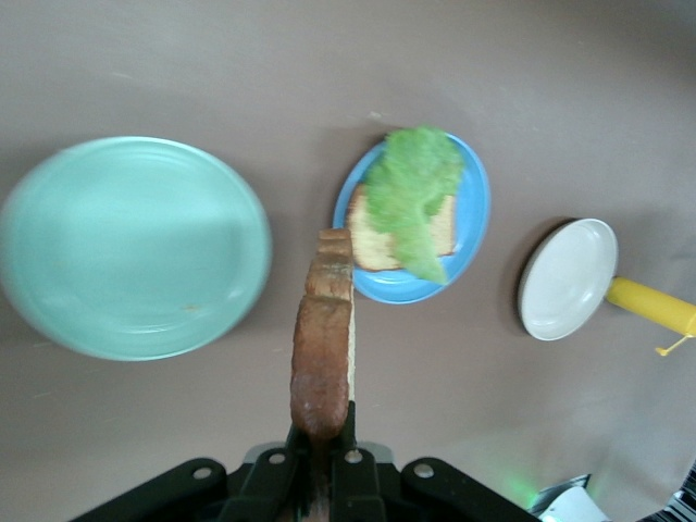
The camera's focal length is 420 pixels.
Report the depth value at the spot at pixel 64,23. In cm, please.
The camera is 29.9 centimeters from the spot at pixel 64,23.

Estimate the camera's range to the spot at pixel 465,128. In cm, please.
Somewhere near 48.3 centimeters.

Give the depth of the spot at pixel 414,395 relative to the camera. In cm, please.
I'd say 60.7 centimeters.

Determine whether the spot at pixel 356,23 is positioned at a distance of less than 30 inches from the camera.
yes

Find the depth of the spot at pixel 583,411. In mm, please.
Roughly 858 millimeters from the viewpoint.

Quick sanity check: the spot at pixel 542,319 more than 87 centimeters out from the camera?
no

